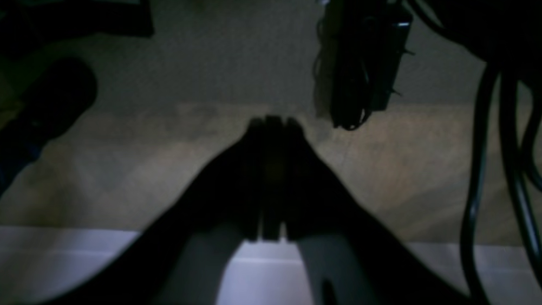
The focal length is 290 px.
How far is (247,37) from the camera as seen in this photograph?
609 mm

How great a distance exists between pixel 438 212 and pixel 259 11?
842 millimetres

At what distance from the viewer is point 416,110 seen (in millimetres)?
722

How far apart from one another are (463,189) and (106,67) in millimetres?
1032

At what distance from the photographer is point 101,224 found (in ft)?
3.52

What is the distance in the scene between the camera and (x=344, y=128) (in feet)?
2.31

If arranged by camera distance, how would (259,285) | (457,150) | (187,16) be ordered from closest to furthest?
(187,16) → (457,150) → (259,285)

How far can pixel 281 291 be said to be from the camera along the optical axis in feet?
3.09

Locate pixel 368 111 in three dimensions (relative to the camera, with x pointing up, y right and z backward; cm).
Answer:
(9.2, 21.8, -66.2)

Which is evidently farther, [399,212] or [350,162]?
[399,212]

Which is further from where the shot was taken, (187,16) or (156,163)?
(156,163)

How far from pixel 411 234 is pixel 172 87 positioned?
929 millimetres

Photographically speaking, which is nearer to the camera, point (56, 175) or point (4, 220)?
point (56, 175)

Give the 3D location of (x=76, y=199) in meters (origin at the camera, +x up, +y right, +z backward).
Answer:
(-0.157, -0.659, -0.979)

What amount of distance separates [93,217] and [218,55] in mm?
802

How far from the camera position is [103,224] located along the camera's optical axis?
1.07 metres

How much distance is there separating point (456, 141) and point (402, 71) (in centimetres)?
27.8

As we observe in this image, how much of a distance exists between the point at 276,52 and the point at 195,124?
0.28 meters

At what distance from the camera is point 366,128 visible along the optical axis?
760mm

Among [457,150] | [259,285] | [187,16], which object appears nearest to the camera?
[187,16]

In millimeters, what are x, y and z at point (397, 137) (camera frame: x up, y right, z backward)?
(40, 333, -777)

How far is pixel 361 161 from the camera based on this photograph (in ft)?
2.73

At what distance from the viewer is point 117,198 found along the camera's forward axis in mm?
971
